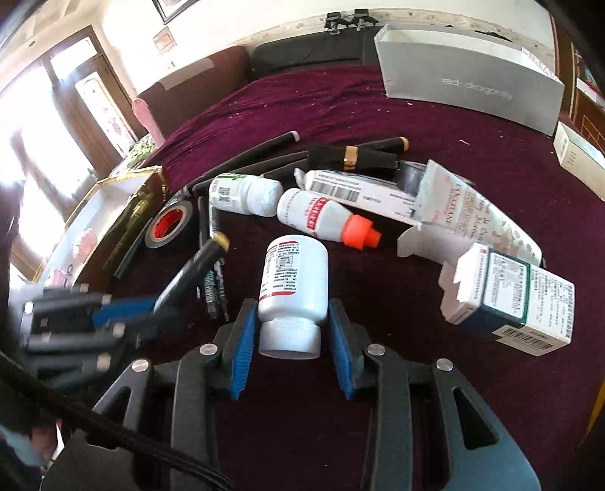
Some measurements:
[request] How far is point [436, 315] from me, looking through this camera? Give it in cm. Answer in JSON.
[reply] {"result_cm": 10.4}
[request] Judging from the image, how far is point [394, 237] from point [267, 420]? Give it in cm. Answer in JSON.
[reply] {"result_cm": 13.4}
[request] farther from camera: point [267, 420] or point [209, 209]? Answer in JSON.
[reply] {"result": "point [209, 209]"}
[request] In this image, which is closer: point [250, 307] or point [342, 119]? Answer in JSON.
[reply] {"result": "point [250, 307]"}
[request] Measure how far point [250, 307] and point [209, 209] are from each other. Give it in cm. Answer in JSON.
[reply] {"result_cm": 13.6}
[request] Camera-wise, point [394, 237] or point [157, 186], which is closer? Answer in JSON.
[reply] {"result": "point [394, 237]"}
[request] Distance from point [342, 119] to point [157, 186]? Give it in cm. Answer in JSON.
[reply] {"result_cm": 24.9}
